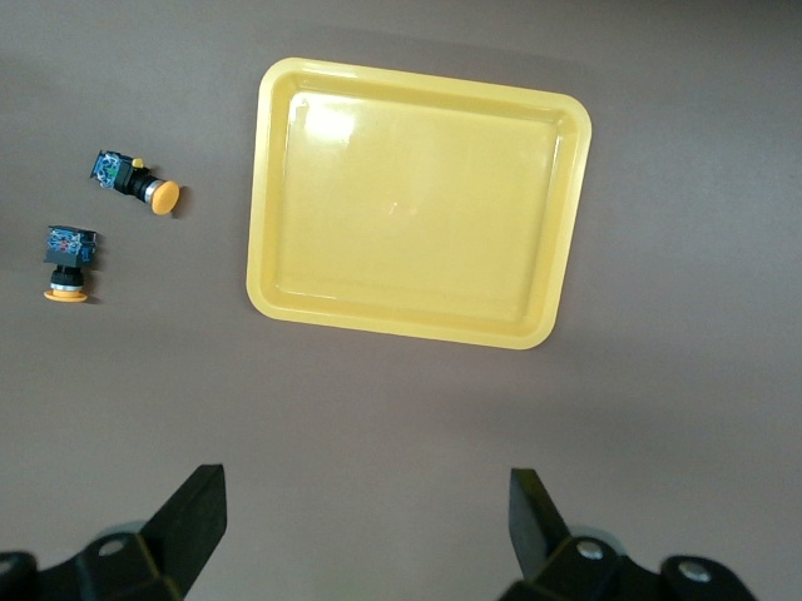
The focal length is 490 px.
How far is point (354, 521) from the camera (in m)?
0.60
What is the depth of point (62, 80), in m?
0.51
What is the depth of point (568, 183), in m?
0.50
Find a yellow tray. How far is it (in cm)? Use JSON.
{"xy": [416, 197], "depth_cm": 52.3}
